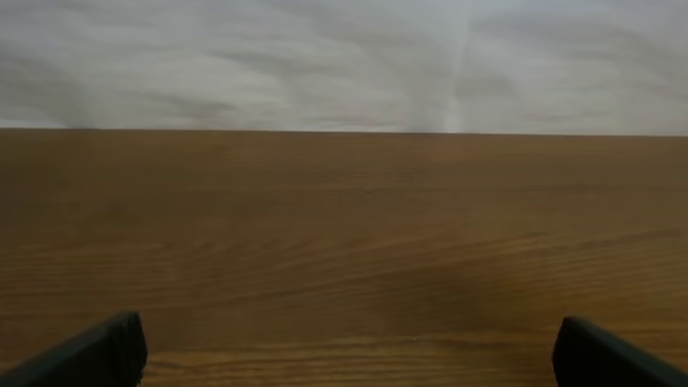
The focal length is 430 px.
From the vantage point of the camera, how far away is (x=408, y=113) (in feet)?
2.124

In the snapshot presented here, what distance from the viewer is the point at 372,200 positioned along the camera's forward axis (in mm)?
483

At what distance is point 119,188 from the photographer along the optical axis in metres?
0.466

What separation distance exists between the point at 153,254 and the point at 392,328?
217 mm

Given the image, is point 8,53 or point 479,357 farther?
point 8,53

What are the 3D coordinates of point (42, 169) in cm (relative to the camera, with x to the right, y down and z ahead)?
(-35.1, -2.8, 49.2)

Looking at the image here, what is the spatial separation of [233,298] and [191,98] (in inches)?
14.08

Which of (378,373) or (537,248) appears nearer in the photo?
(378,373)

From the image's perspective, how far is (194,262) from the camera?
0.372m

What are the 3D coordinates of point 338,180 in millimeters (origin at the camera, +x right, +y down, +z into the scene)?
(-6, -15, 514)

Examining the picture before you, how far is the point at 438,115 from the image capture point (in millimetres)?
654

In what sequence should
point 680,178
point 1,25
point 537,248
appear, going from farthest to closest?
1. point 680,178
2. point 1,25
3. point 537,248

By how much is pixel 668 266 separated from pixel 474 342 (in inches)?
9.49

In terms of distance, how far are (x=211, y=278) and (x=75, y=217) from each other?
0.169 metres

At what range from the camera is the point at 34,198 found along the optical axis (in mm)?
440

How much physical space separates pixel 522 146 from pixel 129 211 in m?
0.538

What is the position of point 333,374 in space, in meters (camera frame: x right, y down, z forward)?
(-0.007, 0.121, 0.288)

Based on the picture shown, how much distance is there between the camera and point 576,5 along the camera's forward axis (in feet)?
1.939

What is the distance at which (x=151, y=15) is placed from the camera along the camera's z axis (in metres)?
0.533

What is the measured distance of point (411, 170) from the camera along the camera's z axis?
55.1cm

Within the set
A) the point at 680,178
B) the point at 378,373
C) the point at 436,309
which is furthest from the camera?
the point at 680,178

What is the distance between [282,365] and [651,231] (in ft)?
1.396

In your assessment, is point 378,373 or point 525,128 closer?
point 378,373
